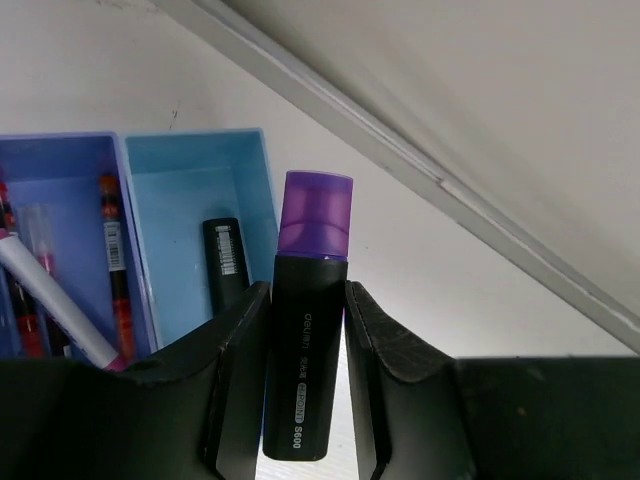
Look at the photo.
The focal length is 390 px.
Query: Determine whether the light blue bin at (170, 225) is positioned at a distance of less than 0.1 m from the camera. (yes/no)
Result: No
Query: Say the depth of the purple-capped marker at (313, 215).
Result: 0.125 m
Query: How far do you reckon the light blue bin at (170, 225) is from the purple-capped marker at (313, 215)?
Result: 0.165 m
Query: Please determine whether the spot at (202, 53) is closer to the camera than the spot at (336, 281). (yes/no)
Result: No
Query: How far does the spot at (523, 336) lie from the point of view of this shot?
Result: 0.395 m
Query: How far are the spot at (336, 281) and the spot at (202, 53) from each other?
Result: 0.236 m
Query: Guess how far the spot at (84, 329) is from the lens.
Result: 0.212 m
Query: Along the viewing direction, how far away is the spot at (289, 125)?
Result: 0.310 m
